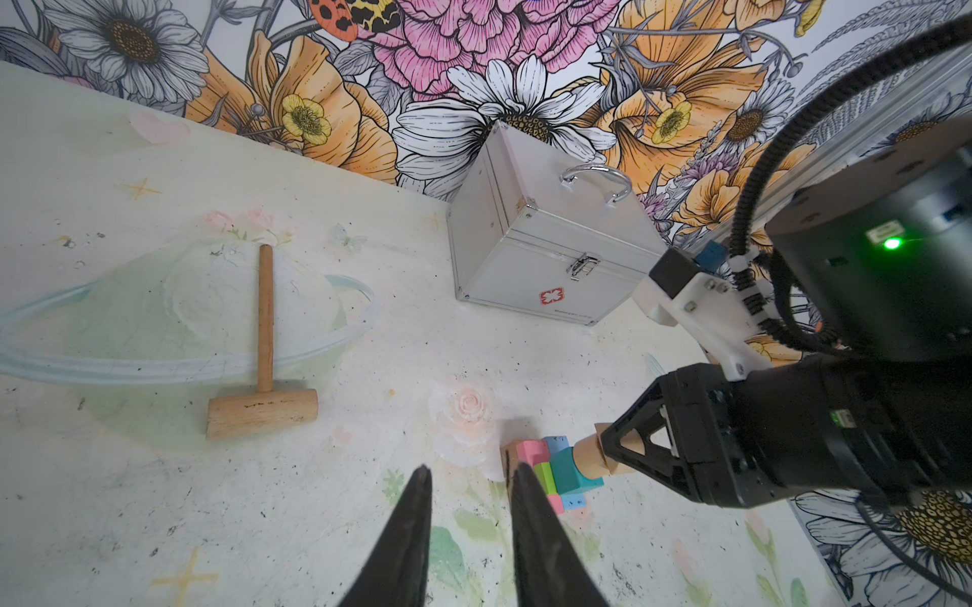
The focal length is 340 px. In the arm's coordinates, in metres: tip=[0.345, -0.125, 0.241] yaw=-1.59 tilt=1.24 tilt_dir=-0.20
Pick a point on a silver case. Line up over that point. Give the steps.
Silver case: pixel (547, 236)
Spot straight below the gripper: (325, 572)
Offset right in the image ≈ 0.141 m
Offset up in the image ≈ 0.271 m
Image right, in the arm's axes = (cos(yaw), sin(yaw)) = (cos(-1.59), sin(-1.59)) = (-0.019, -1.000)
Image up, in the arm's axes = (-sin(yaw), cos(yaw)) = (1.000, -0.019)
Move = offset right × image right + offset up × image up = 0.141 × (-0.019, -1.000) + 0.271 × (1.000, -0.019) = (0.268, -0.146) m
Target = tip + move = (0.345, -0.125) + (0.268, -0.146) = (0.613, -0.271) m
Length of the move = √(0.268² + (-0.146)²) = 0.305 m
Lined up before the move (within 0.02 m)? 0.305 ≥ 0.02, so no
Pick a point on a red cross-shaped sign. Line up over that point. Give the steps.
Red cross-shaped sign: pixel (551, 296)
Spot straight below the gripper: (325, 572)
Offset right in the image ≈ 0.216 m
Offset up in the image ≈ 0.286 m
Image right, in the arm's axes = (cos(yaw), sin(yaw)) = (cos(-1.59), sin(-1.59)) = (-0.019, -1.000)
Image up, in the arm's axes = (-sin(yaw), cos(yaw)) = (1.000, -0.019)
Move = offset right × image right + offset up × image up = 0.216 × (-0.019, -1.000) + 0.286 × (1.000, -0.019) = (0.282, -0.221) m
Target = tip + move = (0.345, -0.125) + (0.282, -0.221) = (0.627, -0.346) m
Length of the move = √(0.282² + (-0.221)²) = 0.358 m
Lined up before the move (within 0.02 m)? 0.358 ≥ 0.02, so no
